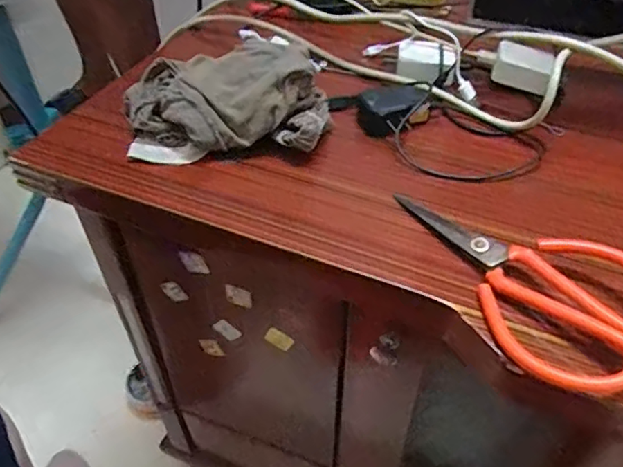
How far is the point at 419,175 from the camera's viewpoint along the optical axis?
0.437 metres

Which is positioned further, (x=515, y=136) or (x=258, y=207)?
(x=515, y=136)

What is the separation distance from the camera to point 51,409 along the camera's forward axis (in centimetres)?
111.8

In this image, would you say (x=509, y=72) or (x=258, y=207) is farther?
(x=509, y=72)

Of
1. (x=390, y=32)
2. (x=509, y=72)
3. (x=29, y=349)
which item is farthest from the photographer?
(x=29, y=349)

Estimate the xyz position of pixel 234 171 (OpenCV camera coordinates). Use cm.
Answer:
(-6.1, -4.9, 43.2)

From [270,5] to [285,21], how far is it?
26 millimetres

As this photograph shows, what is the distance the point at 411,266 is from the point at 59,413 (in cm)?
99.1

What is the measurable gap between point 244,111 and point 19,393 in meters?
0.983

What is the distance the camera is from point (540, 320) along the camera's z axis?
1.087 ft

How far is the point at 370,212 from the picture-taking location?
406 mm

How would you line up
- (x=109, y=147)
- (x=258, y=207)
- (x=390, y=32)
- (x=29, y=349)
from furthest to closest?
(x=29, y=349)
(x=390, y=32)
(x=109, y=147)
(x=258, y=207)

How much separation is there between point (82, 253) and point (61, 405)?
419mm

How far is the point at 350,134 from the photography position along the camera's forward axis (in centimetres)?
47.7

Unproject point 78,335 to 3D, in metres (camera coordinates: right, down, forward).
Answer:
(-0.518, 0.227, 1.244)

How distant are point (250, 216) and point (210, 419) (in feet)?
1.472

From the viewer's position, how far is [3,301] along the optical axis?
52.87 inches

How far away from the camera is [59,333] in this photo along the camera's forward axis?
1.257 m

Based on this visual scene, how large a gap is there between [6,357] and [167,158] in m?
0.992

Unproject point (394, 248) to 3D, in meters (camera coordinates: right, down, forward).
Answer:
(0.057, 0.010, 0.379)

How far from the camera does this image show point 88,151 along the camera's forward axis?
45.5 cm

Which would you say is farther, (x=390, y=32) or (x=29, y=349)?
(x=29, y=349)

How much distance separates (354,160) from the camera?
1.471 ft
